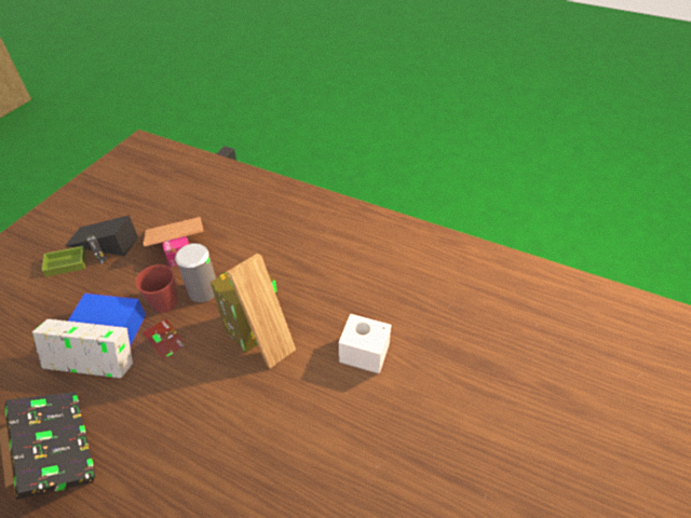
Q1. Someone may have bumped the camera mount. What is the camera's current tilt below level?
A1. 47°

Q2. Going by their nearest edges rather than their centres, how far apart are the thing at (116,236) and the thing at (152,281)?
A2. 149 mm

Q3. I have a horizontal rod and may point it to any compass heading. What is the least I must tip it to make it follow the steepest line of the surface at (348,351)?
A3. 89°

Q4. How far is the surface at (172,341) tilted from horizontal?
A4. 0°

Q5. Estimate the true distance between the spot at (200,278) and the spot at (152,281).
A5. 119 mm

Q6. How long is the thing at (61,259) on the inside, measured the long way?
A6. 79 mm

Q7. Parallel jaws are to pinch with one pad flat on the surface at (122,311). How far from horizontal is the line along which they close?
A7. 90°

